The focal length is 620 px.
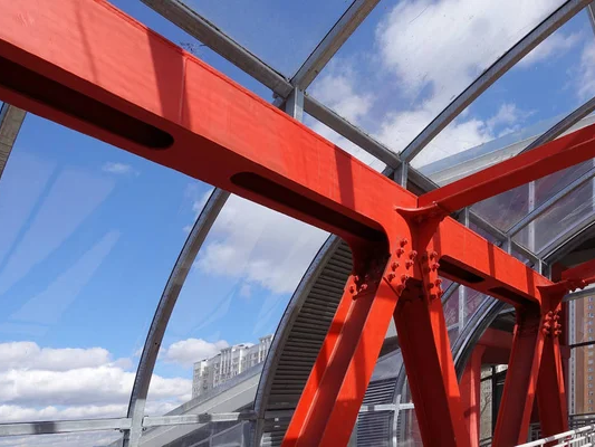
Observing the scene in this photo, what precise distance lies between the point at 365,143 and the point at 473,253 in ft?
6.99

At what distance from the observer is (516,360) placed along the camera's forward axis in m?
9.67

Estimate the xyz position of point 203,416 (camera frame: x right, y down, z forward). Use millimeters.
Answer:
(-1274, 2619, 8523)

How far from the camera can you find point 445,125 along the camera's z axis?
8.96 metres

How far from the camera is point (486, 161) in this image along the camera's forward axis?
10261 millimetres

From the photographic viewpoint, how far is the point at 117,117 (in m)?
4.28

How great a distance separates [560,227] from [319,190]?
1068cm

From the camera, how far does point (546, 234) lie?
14250 millimetres

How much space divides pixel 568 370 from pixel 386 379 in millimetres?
6724

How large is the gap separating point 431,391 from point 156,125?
4.17 meters

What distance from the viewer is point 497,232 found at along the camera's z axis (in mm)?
13073

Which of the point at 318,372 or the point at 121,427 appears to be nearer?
the point at 318,372

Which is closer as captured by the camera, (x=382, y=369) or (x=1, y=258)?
(x=1, y=258)

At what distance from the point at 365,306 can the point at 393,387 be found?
7.75 metres

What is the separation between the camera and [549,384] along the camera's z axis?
34.2ft

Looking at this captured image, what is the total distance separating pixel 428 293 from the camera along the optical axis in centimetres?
639

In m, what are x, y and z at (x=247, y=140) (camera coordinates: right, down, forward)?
(-0.37, -0.62, 4.65)

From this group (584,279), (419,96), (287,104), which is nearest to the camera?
(287,104)

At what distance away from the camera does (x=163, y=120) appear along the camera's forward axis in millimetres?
4059

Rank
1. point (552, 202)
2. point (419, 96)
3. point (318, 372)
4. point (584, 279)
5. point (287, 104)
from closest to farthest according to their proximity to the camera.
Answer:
point (318, 372) < point (287, 104) < point (419, 96) < point (584, 279) < point (552, 202)

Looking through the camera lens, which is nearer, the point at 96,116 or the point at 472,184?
the point at 96,116

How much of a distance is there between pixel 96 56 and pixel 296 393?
776cm

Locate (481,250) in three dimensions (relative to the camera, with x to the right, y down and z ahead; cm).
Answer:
(236, 35, 796)
